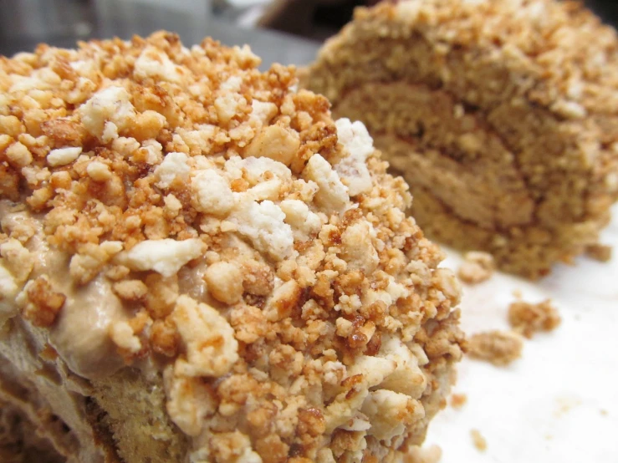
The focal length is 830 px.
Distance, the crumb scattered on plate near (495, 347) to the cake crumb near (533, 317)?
Straight line: 1.5cm.
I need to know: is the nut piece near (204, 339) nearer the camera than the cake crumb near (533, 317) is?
yes
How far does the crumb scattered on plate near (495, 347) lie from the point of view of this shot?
I'd estimate 18.1cm.
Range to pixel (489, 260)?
About 20.4cm from the camera.
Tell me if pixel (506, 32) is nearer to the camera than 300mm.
yes
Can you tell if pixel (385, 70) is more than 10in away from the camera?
no
